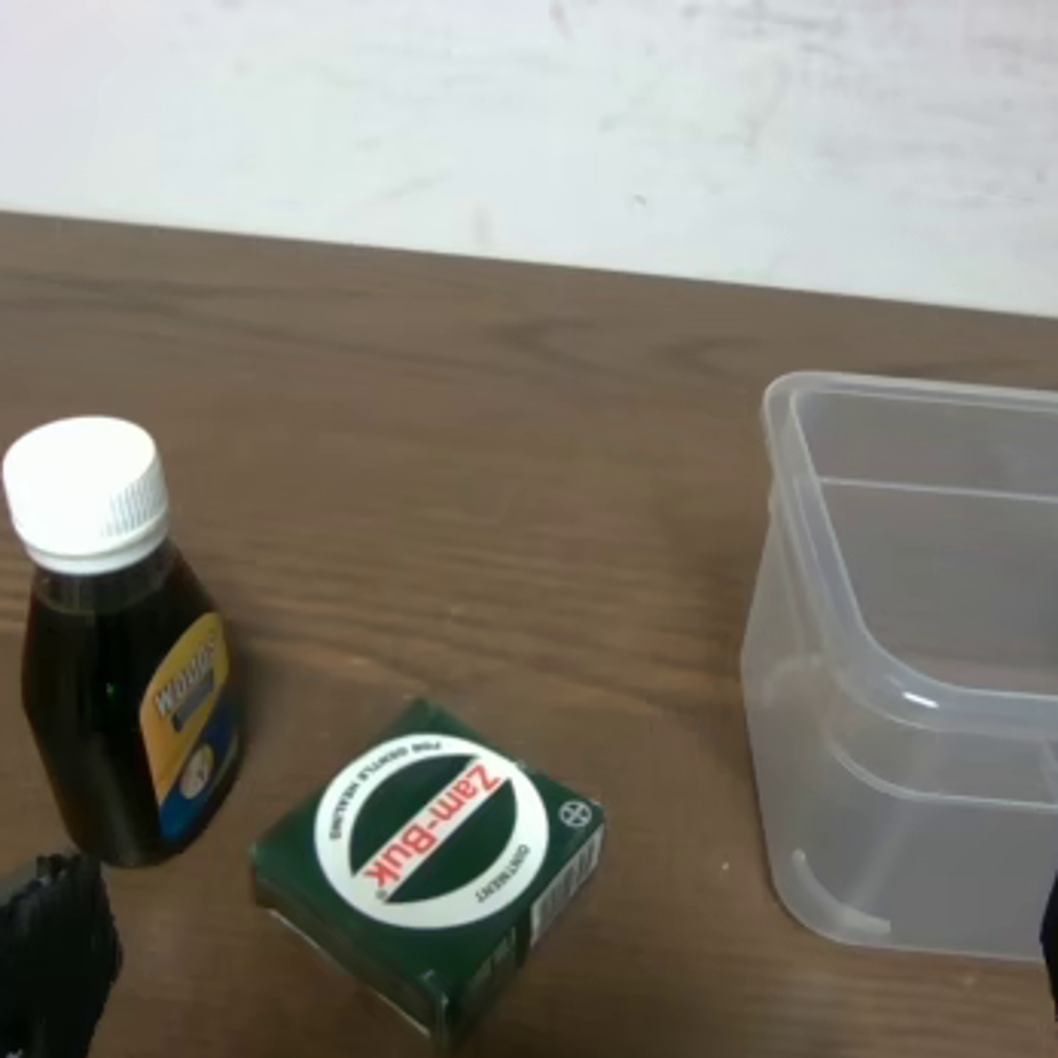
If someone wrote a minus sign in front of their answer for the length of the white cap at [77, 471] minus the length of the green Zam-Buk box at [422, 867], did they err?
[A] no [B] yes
[A]
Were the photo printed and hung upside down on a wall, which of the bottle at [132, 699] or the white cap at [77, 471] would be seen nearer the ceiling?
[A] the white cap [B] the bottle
[B]
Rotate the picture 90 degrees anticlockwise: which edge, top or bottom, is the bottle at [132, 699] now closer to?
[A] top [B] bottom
[B]
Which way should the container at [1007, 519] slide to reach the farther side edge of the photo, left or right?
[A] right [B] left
[B]
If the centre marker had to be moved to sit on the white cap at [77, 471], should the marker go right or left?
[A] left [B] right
[A]
